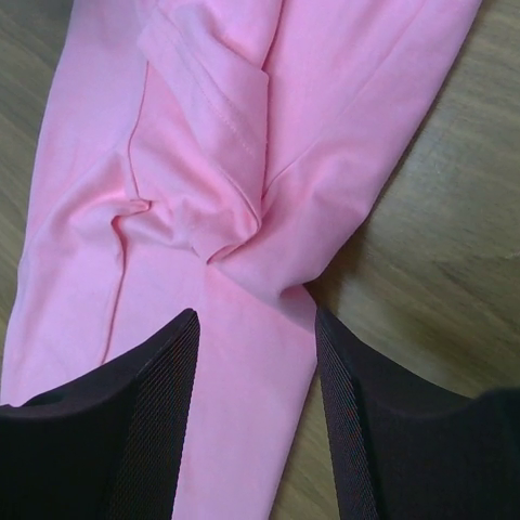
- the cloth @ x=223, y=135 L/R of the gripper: left
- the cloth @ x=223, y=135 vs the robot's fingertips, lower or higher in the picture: higher
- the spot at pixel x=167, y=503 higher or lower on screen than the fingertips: lower
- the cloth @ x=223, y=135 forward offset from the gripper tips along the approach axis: 9 cm
